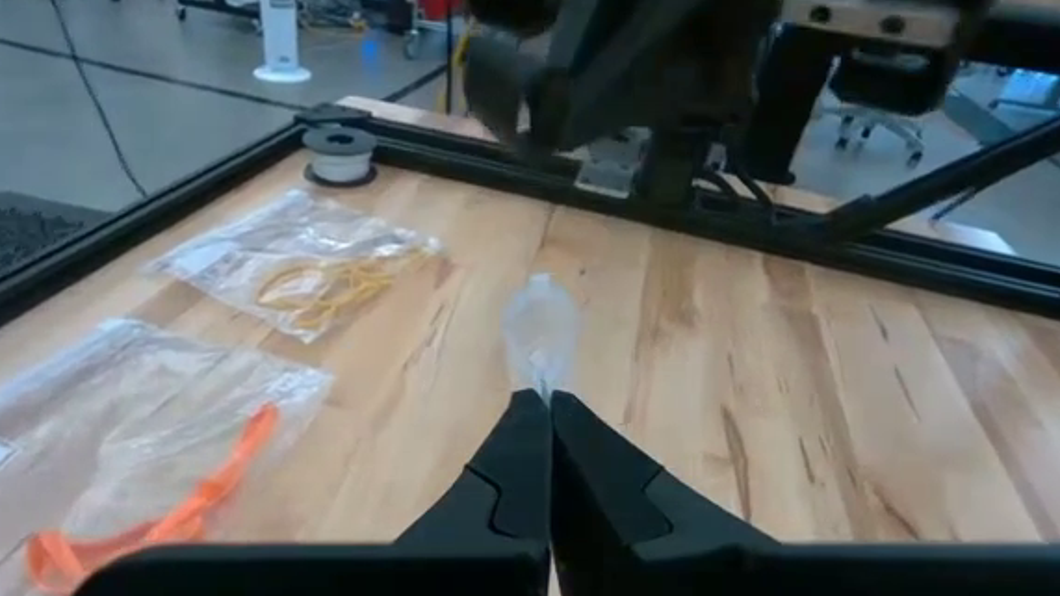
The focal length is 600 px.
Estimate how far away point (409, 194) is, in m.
0.556
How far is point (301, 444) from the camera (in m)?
0.305
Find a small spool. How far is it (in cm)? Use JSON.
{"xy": [342, 145], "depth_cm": 55.7}
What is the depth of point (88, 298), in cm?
37.9
